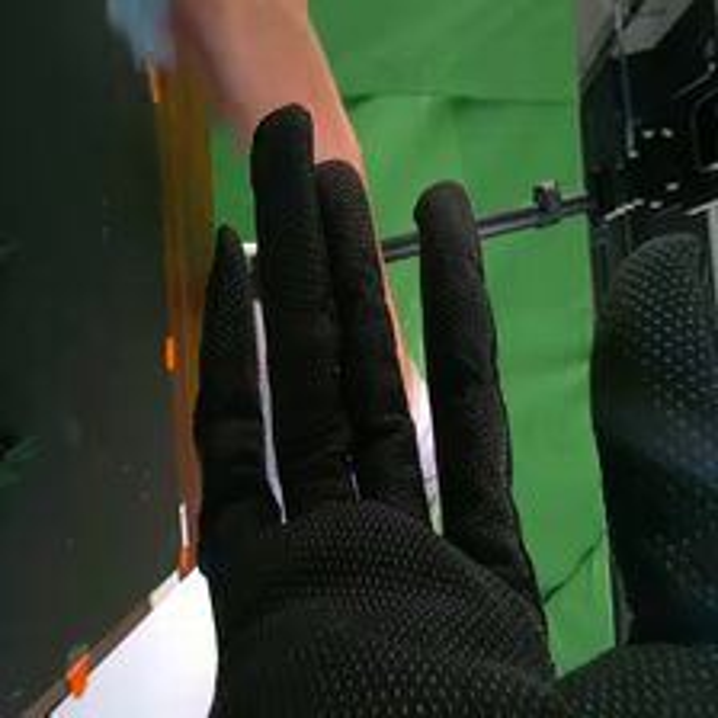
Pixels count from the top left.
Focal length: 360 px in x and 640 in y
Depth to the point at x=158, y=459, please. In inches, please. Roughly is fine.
I'd estimate 12 inches.
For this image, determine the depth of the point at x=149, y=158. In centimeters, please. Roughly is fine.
34 centimeters.
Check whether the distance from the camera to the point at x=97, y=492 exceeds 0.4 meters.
No.
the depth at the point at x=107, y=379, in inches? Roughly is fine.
Estimated at 10 inches.
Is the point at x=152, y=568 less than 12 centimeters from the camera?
No.
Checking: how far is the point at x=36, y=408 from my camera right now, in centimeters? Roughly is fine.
Depth: 20 centimeters.
